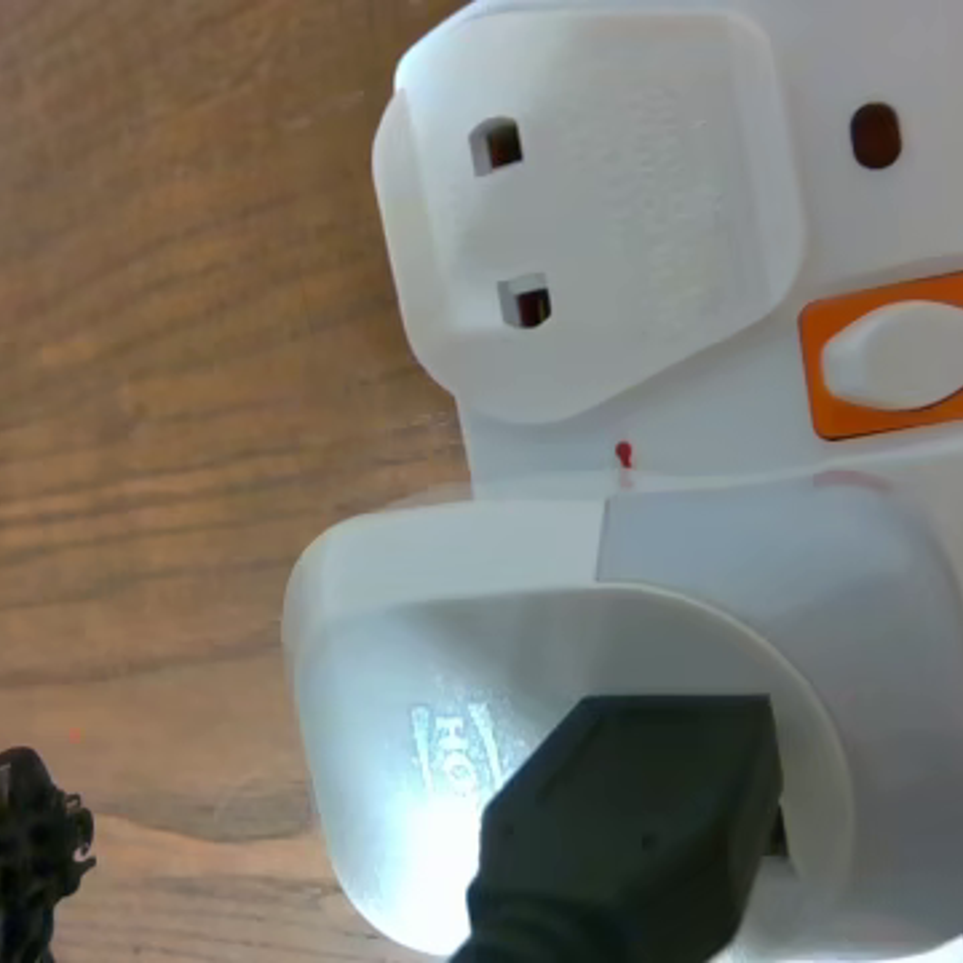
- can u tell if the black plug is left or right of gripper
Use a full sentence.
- With the gripper as reference, the black plug sits to the right.
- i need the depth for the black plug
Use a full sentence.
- The camera depth at the black plug is 5.3 cm.
